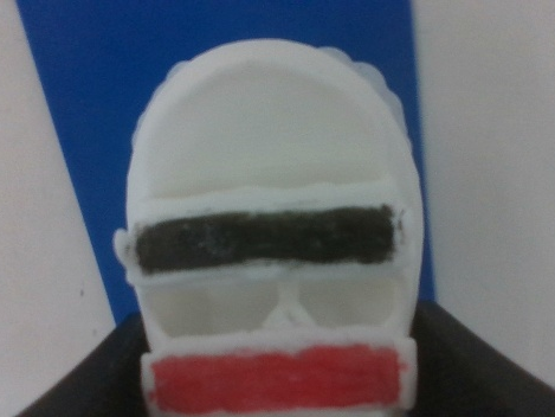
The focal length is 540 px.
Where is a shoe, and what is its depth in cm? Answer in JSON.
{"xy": [270, 154], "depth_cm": 10.3}
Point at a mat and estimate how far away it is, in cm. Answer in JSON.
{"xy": [94, 71], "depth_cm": 14.5}
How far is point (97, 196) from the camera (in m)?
0.157
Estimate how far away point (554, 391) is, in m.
0.082
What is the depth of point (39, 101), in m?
0.147
